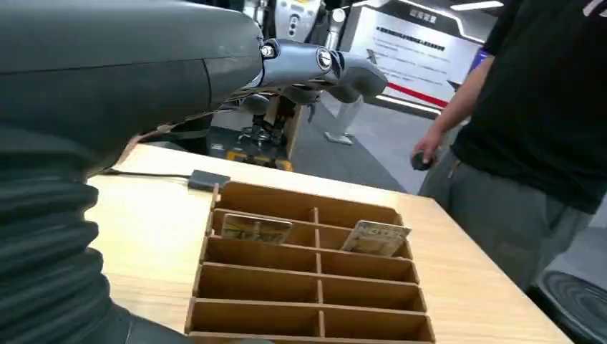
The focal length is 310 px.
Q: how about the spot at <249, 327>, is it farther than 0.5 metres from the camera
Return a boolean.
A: False
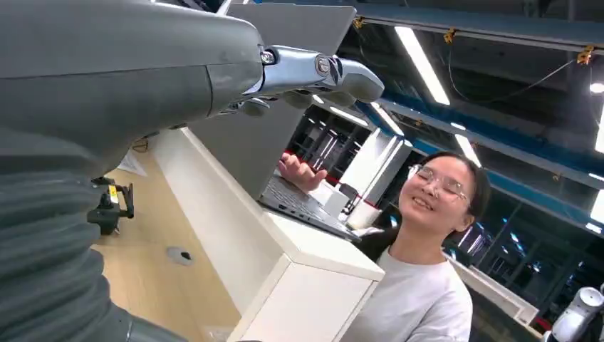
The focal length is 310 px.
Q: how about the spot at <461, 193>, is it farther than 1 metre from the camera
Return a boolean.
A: False
